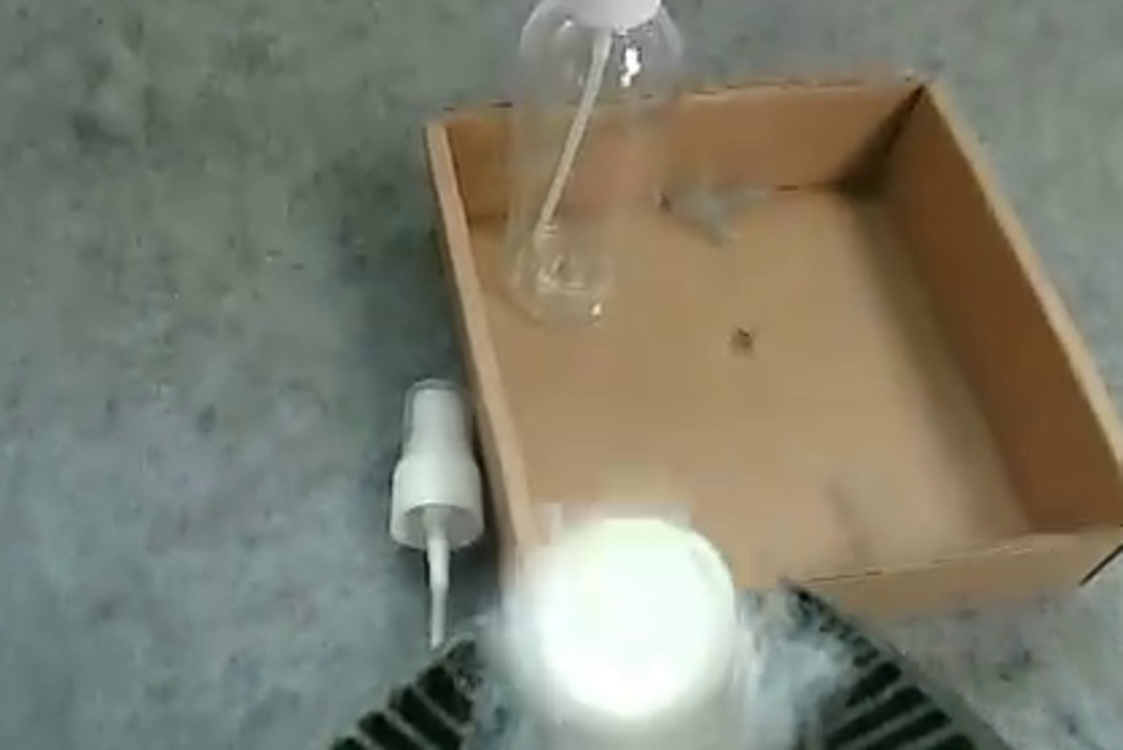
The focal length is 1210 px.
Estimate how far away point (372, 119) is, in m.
0.456
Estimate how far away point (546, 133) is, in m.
0.356
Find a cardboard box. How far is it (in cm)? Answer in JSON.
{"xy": [968, 353], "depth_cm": 42.3}
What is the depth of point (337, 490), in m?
0.376
